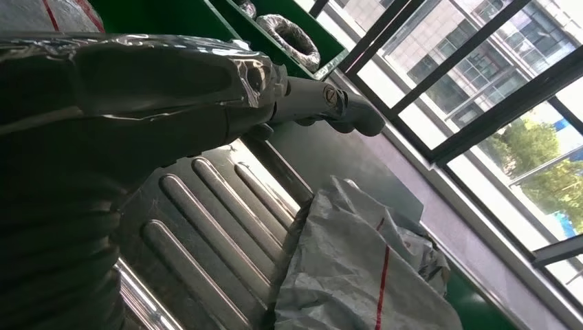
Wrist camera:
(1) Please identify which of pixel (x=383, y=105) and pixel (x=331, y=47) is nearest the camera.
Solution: Pixel (x=331, y=47).
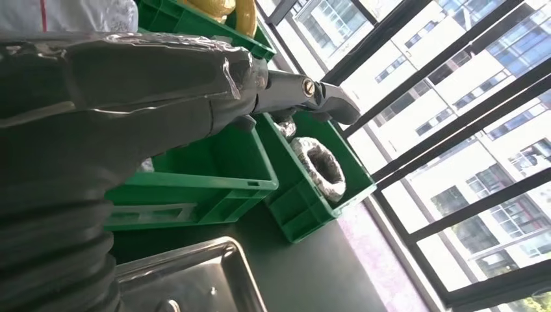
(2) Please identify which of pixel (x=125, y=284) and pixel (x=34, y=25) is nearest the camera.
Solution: Pixel (x=125, y=284).
